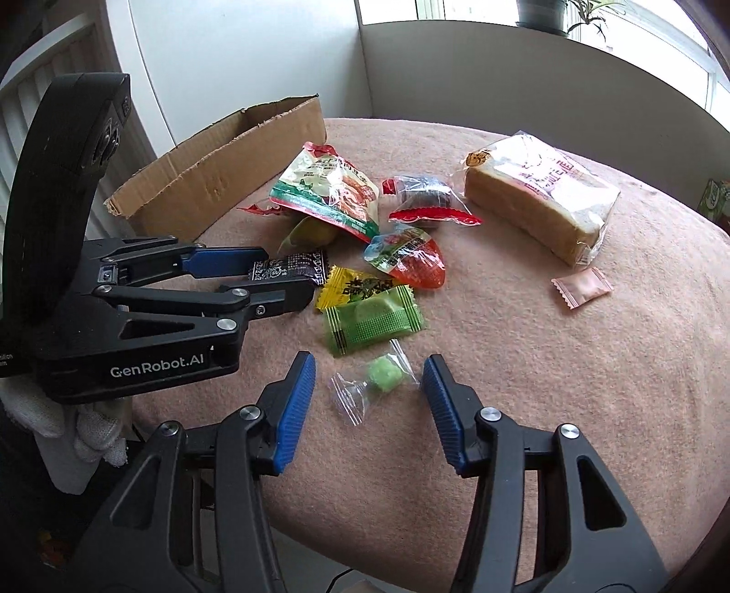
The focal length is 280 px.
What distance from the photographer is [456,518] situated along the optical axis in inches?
3.03

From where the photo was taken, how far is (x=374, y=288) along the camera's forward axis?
0.146 metres

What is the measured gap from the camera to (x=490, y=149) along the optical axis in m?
0.181

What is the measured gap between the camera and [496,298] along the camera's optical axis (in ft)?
0.461

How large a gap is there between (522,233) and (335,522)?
0.653 ft

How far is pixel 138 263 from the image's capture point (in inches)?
4.52

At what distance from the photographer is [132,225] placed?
0.161 m

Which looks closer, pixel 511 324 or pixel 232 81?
pixel 511 324

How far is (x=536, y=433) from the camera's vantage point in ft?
0.223

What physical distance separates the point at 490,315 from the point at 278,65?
0.599 m

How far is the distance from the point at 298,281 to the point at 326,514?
11.2 centimetres

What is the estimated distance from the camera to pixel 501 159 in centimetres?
17.3

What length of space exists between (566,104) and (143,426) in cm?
91.0

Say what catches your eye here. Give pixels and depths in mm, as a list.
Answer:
- bagged sliced bread [539,195]: 149 mm
- pink sachet [582,287]: 131 mm
- green wafer packet [372,319]: 134 mm
- pink cloth-covered table [570,388]: 101 mm
- yellow candy packet [356,287]: 150 mm

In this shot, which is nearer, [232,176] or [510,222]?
[510,222]

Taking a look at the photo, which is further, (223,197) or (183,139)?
(183,139)

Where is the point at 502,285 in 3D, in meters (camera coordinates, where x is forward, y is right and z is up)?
(0.145, 0.076, 0.001)

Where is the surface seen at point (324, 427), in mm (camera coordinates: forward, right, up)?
(110, -18, -60)
